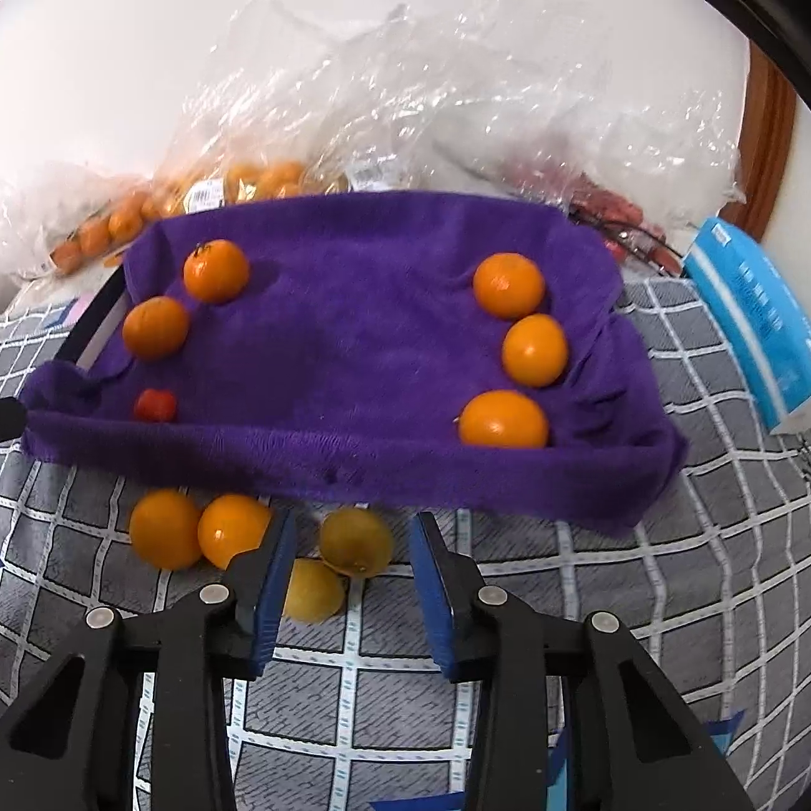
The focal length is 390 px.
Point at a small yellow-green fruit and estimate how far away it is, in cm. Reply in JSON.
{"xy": [357, 539], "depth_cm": 13.0}
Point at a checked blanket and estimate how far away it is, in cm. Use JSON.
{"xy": [468, 692], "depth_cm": 11.0}
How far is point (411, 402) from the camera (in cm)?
17.7
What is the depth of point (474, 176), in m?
0.247
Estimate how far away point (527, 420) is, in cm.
13.5
